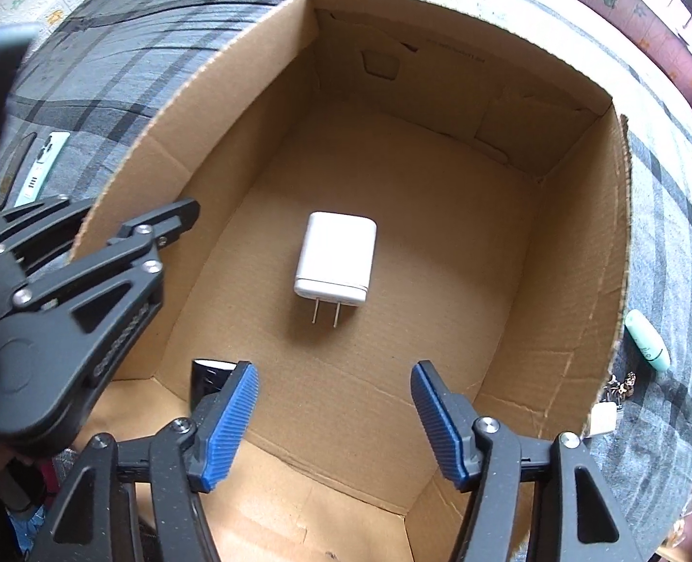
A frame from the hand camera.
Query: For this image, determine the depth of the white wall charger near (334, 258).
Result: It's roughly 17.0 cm from the lens.
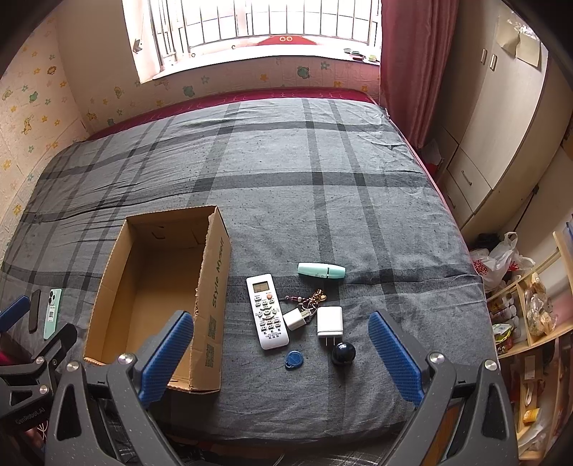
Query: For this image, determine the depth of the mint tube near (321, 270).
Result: It's roughly 39.7 cm from the lens.
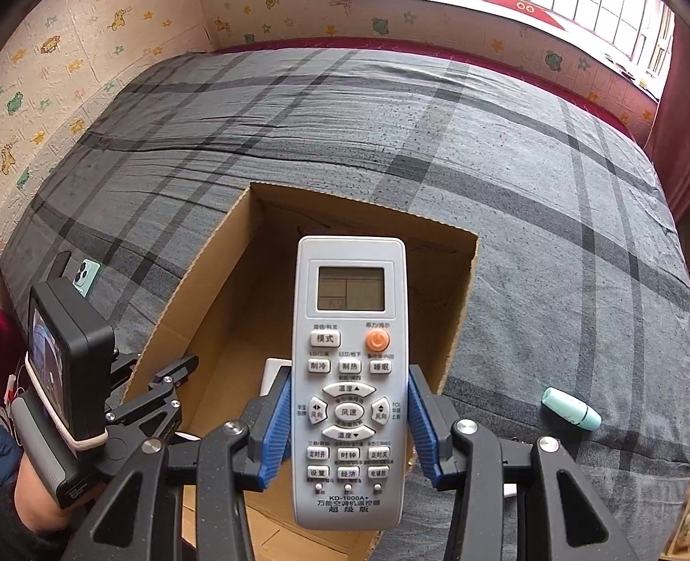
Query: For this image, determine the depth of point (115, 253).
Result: It's roughly 38.2 cm from the lens.
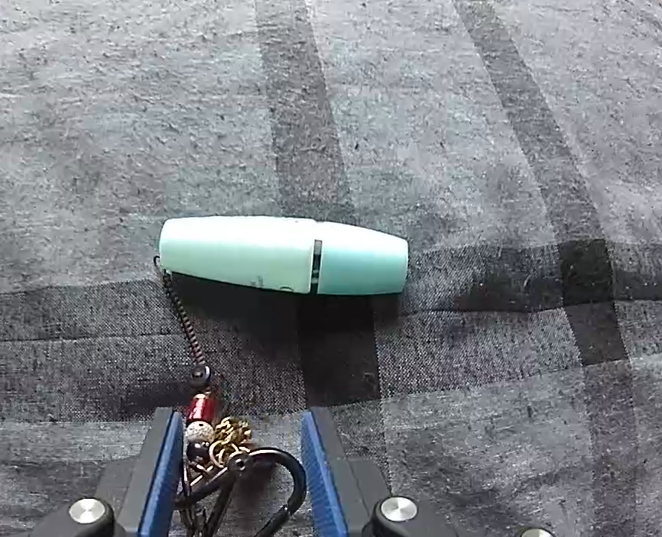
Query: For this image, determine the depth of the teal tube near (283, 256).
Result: It's roughly 15.8 cm from the lens.
